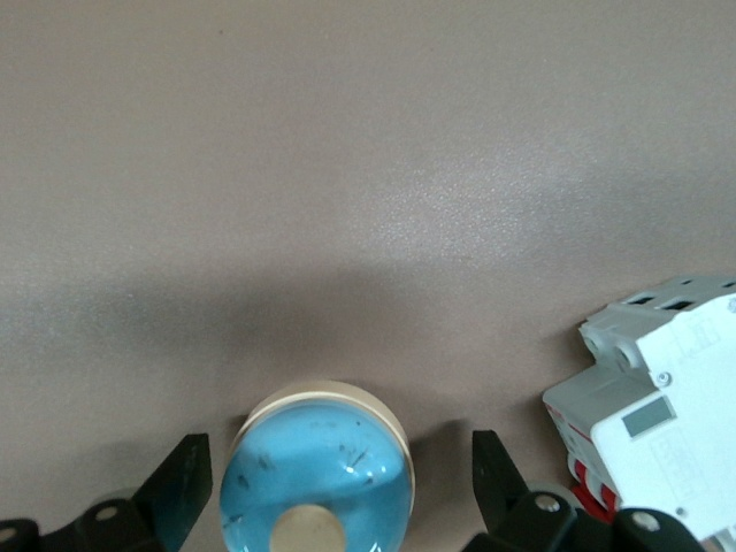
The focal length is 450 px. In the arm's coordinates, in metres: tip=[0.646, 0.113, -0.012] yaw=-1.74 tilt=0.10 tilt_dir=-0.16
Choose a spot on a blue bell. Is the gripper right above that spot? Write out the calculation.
Blue bell: pixel (320, 472)
Spot straight below the gripper: (341, 439)
Error right in the picture ≈ -0.003 m
Error up in the picture ≈ 0.008 m, after correcting for the viewing angle (in raw pixels, the point is below the landing spot)
Picture right, in the arm's axes = (cos(yaw), sin(yaw)) = (cos(-1.74), sin(-1.74)) = (-0.168, -0.986)
Picture up, in the arm's axes = (-sin(yaw), cos(yaw)) = (0.986, -0.168)
Move = error right * picture right + error up * picture up = -0.003 * (-0.168, -0.986) + 0.008 * (0.986, -0.168) = (0.008, 0.002) m
New position = tip + move = (0.646, 0.113) + (0.008, 0.002) = (0.654, 0.115) m
Length of the move = sqrt(0.008^2 + 0.002^2) = 0.008 m
Lined up (within 0.02 m)? 0.008 < 0.02, so yes
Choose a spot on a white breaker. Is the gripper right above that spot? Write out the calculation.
White breaker: pixel (662, 421)
Spot straight below the gripper: (341, 439)
Error right in the picture ≈ 0.091 m
Error up in the picture ≈ 0.021 m
Picture right, in the arm's axes = (cos(yaw), sin(yaw)) = (cos(-1.74), sin(-1.74)) = (-0.168, -0.986)
Picture up, in the arm's axes = (-sin(yaw), cos(yaw)) = (0.986, -0.168)
Move = error right * picture right + error up * picture up = 0.091 * (-0.168, -0.986) + 0.021 * (0.986, -0.168) = (0.005, -0.093) m
New position = tip + move = (0.646, 0.113) + (0.005, -0.093) = (0.651, 0.020) m
Length of the move = sqrt(0.005^2 + (-0.093)^2) = 0.093 m
Lined up (within 0.02 m)? 0.093 >= 0.02, so no
